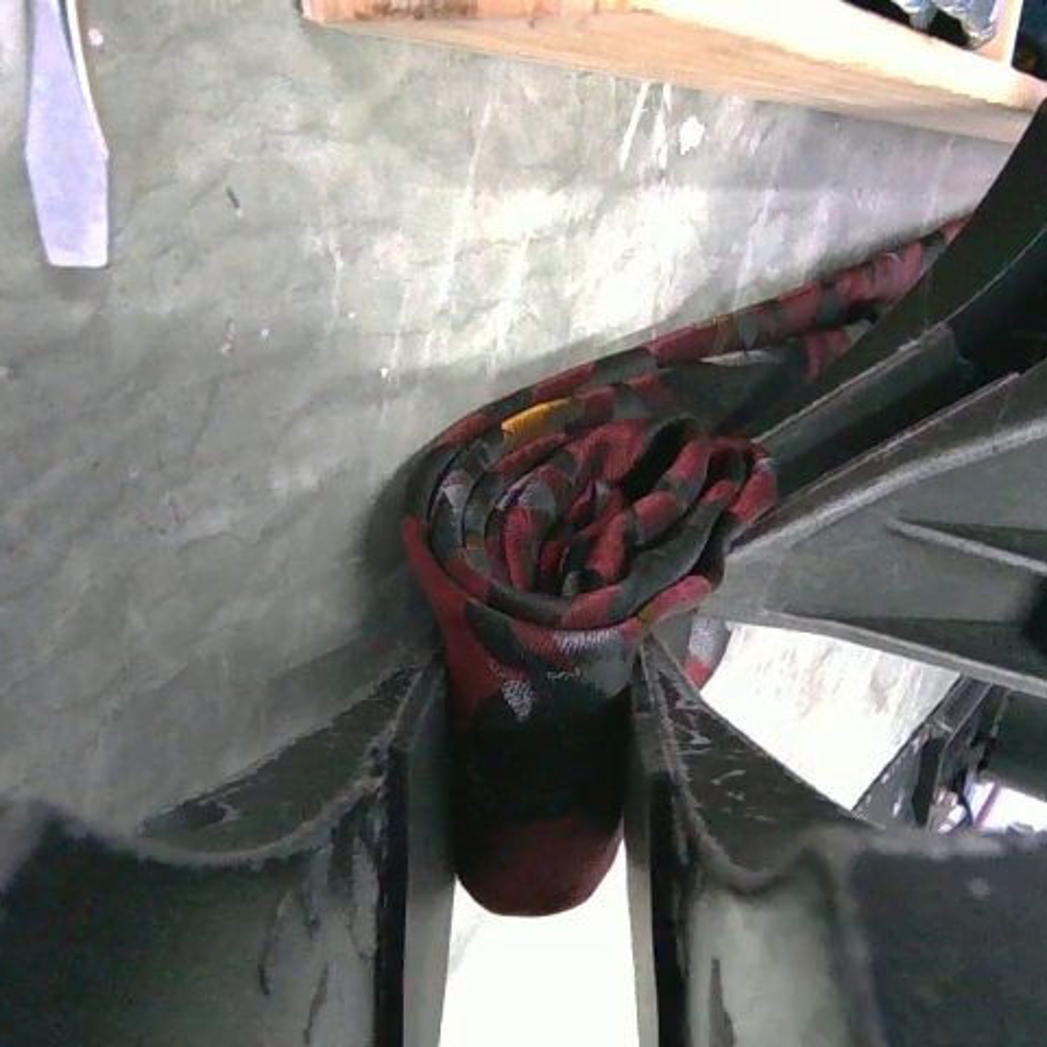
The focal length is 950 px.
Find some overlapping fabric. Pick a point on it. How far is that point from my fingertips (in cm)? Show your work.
Where the fingertips would meet: at (547, 640), depth ≈ 14.9 cm
Overlapping fabric: at (592, 485), depth ≈ 15.0 cm
Forward = object depth - fingertip depth = 15.0 - 14.9 = 0.1 cm
Right of the fingertips ≈ 0.7 cm
Down from the fingertips ≈ -2.4 cm
Distance = √(forward² + right² + down²) = √(0.1² + 0.7² + (-2.4)²) = 2.5 cm
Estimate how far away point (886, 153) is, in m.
0.257
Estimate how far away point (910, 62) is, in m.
0.130
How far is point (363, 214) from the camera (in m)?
0.125
